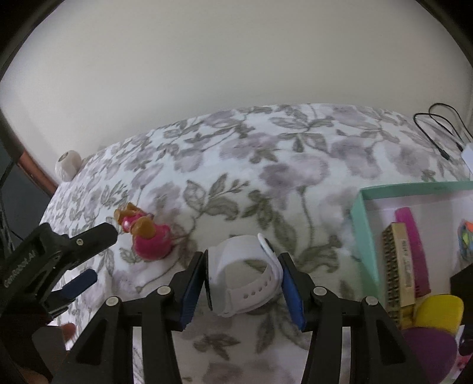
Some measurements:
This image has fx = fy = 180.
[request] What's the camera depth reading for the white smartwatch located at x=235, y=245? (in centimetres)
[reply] 10.2 cm
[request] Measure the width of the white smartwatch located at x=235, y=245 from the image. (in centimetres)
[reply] 4.1 cm
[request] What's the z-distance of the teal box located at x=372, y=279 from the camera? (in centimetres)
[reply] 8.6 cm
